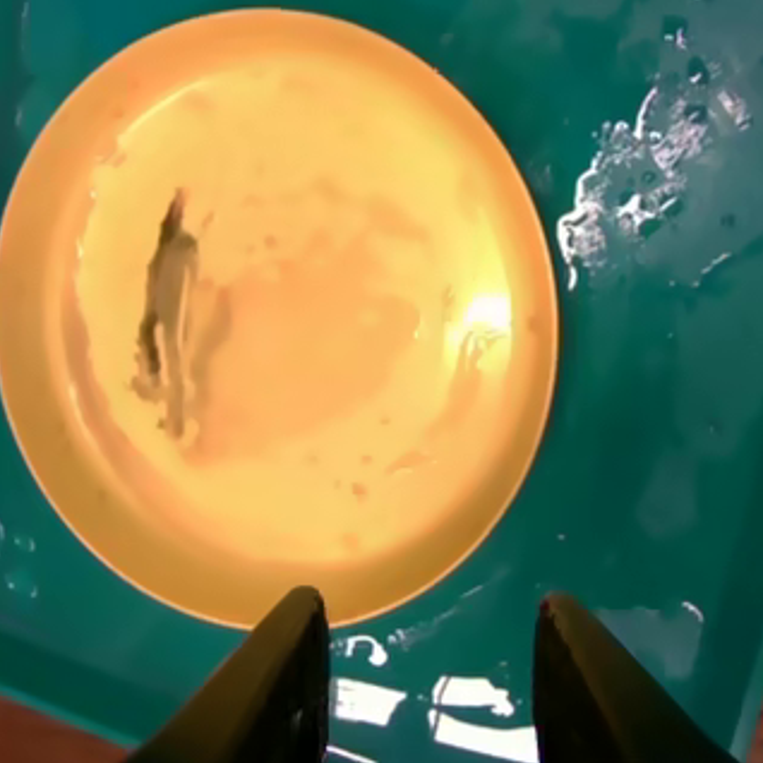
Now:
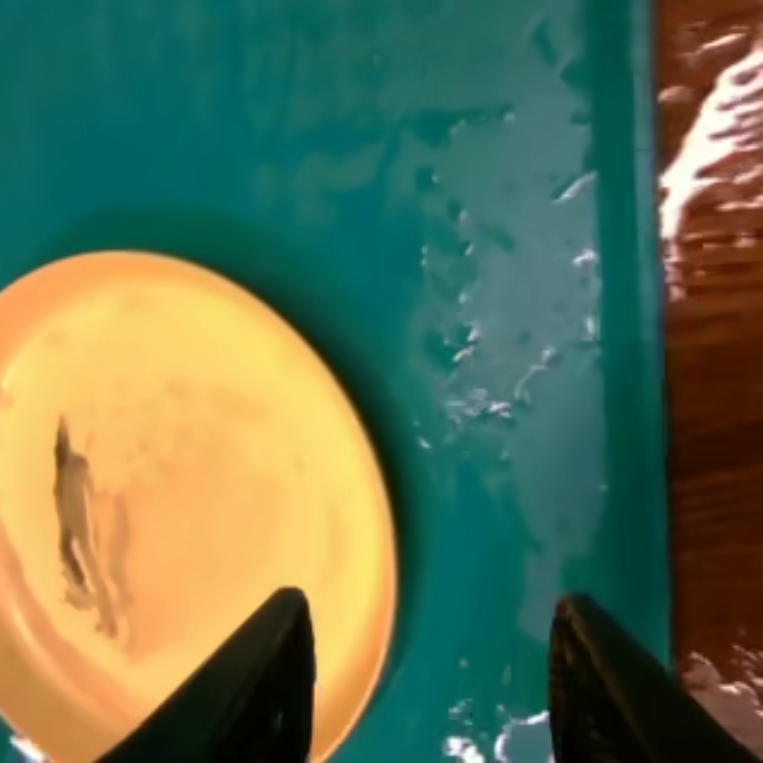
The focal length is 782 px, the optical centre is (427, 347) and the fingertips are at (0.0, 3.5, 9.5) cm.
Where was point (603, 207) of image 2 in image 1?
out of view
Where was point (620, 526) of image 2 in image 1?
out of view
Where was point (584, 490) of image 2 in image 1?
[748, 391]
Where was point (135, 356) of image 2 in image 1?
[288, 141]
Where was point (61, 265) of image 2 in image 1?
[232, 16]
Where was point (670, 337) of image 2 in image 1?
out of view
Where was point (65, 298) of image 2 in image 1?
[224, 59]
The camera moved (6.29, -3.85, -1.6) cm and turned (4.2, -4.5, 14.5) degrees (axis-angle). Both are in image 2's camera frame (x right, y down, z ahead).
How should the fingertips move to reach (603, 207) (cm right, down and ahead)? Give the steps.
Same point in image 1: out of view, so can't triangulate
Estimated depth ≈ 21.6 cm
Right of the camera = (x − centre x) × depth / focal length = (603 − 427) × 21.6 / 782 = 4.9 cm
Down from the camera = (y − centre y) × depth / focal length = (207 − 347) × 21.6 / 782 = -3.9 cm
From the fingertips = (right, down, depth) − fingertips = (4.9, -3.9, 21.6) − (0.0, 3.5, 9.5) = (4.9, -7.4, 12.1) cm
Between the fingers? no
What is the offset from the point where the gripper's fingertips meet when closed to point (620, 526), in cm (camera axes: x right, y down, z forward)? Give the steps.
Same point in image 1: out of view, so can't triangulate
Estimated depth ≈ 22.1 cm
Right of the camera = (x − centre x) × depth / focal length = (620 − 427) × 22.1 / 782 = 5.5 cm
Down from the camera = (y − centre y) × depth / focal length = (526 − 347) × 22.1 / 782 = 5.1 cm
From the fingertips = (right, down, depth) − fingertips = (5.5, 5.1, 22.1) − (0.0, 3.5, 9.5) = (5.5, 1.6, 12.6) cm
Between the fingers? no
